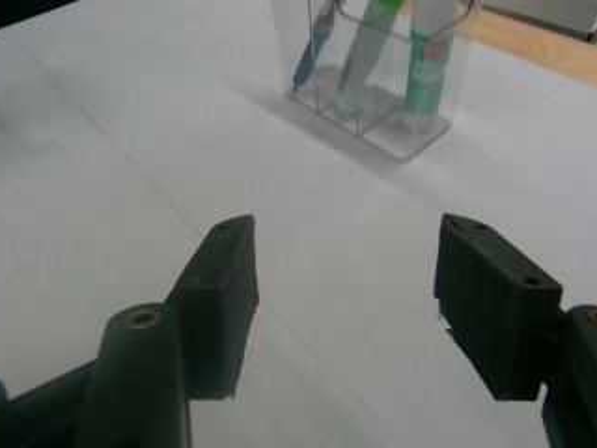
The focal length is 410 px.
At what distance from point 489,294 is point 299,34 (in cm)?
24.6

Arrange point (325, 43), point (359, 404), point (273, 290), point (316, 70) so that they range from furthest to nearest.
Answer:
point (316, 70), point (325, 43), point (273, 290), point (359, 404)

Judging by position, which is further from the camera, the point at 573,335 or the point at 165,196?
the point at 165,196

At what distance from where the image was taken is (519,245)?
22.4 cm

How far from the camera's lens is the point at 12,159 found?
1.045ft

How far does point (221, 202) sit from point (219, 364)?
0.20m

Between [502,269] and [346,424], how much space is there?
0.13 metres

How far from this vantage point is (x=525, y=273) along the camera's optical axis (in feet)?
0.24

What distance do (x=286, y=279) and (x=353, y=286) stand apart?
0.122 feet

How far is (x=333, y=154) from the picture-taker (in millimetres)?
285

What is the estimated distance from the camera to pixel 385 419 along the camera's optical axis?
17.6 centimetres

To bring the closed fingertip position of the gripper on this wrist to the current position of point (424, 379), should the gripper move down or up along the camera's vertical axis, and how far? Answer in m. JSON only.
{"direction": "down", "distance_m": 0.065}

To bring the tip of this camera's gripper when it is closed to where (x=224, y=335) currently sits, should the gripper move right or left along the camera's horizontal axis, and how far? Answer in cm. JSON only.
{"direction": "left", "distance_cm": 2.6}

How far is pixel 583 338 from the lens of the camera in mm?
61

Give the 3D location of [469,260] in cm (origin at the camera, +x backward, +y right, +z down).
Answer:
(-8.4, 3.6, 0.8)

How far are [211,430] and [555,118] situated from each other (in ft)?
0.98

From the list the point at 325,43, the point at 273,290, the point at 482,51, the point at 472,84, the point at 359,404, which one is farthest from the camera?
the point at 482,51

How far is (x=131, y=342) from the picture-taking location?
6.2cm

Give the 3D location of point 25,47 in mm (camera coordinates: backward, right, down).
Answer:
(-430, -286, -185)

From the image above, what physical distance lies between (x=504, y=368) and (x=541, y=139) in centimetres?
25.5

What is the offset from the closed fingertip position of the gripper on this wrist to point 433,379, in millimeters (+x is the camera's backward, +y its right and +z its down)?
(-72, 50, 65)

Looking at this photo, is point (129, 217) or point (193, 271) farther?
point (129, 217)

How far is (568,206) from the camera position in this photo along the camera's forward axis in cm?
23.8

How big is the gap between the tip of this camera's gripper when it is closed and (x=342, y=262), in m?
0.12

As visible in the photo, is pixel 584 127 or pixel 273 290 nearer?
pixel 273 290

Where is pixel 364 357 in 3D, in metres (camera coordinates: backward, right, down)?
(-0.194, 0.032, 0.064)

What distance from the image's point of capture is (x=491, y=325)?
0.08 metres
